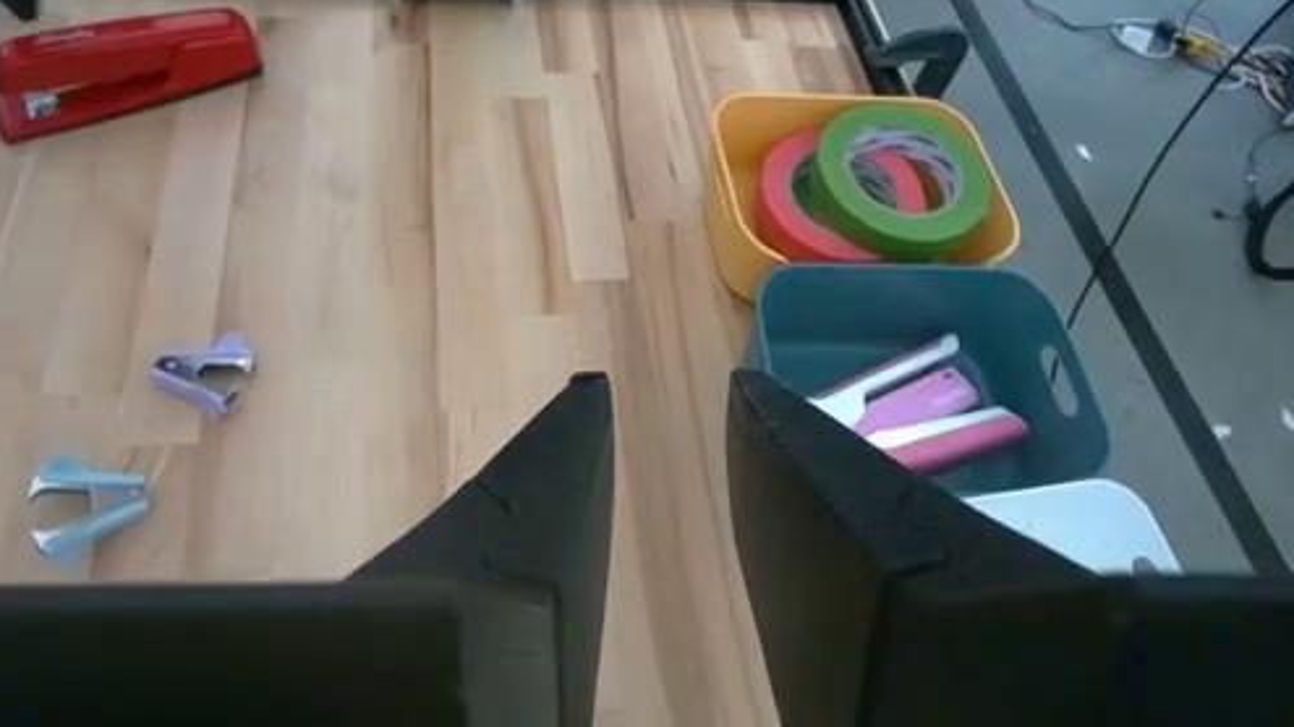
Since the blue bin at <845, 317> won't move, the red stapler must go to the right in the image to meet it.
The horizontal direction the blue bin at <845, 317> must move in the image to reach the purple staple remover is left.
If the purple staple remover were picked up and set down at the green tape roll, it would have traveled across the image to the right.
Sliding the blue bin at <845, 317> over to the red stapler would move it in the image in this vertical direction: up.
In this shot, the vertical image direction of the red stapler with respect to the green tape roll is up.
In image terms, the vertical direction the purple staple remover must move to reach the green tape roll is up.
